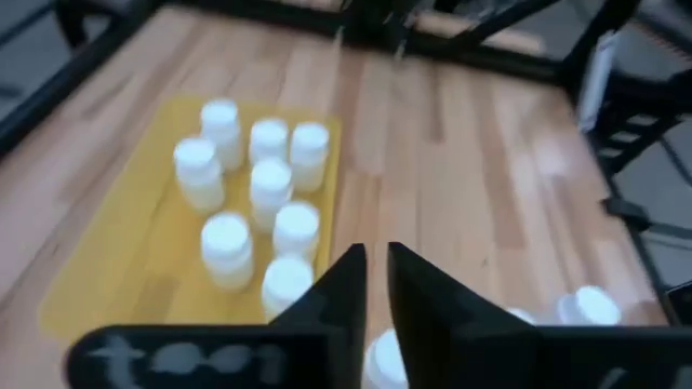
- the bottle at (198,166) from gripper fingertips: 0.247 metres.
- left/right shift for the cap at (296,227): 0.053 metres left.
- TCP to the cap at (296,227) along tool axis: 0.161 metres.
